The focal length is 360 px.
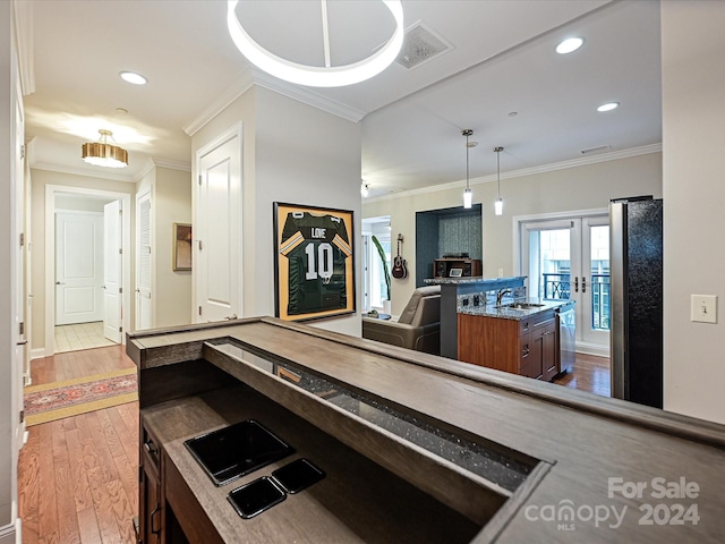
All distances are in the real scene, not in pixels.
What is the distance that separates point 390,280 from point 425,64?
5.43m

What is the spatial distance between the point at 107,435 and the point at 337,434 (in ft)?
9.74

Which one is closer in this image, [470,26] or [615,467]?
[615,467]

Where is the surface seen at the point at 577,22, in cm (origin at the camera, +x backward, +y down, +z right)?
(-209, -147, 126)

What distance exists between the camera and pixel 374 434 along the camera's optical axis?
2.32 ft

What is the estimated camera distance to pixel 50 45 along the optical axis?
227 centimetres

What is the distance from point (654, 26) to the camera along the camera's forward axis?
2141mm

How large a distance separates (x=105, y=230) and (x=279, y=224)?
16.6ft

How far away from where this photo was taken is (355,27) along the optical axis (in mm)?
2086

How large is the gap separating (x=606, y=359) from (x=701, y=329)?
3.87 meters

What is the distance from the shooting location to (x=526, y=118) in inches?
139

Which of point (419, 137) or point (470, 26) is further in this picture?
point (419, 137)

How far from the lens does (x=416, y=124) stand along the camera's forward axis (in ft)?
12.1

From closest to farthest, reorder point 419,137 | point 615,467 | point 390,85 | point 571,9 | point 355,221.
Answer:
point 615,467
point 571,9
point 390,85
point 355,221
point 419,137

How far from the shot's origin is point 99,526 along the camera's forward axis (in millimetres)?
1880

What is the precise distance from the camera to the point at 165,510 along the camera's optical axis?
1.23 meters

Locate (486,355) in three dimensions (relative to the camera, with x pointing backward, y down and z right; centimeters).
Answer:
(-364, 85, 127)

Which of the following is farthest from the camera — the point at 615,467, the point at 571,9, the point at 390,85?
the point at 390,85

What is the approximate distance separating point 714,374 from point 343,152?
2808mm

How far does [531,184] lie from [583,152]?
91cm

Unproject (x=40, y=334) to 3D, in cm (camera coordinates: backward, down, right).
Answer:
(-486, 86, -441)

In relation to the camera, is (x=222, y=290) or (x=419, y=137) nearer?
(x=222, y=290)

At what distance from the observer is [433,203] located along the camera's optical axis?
6.76m
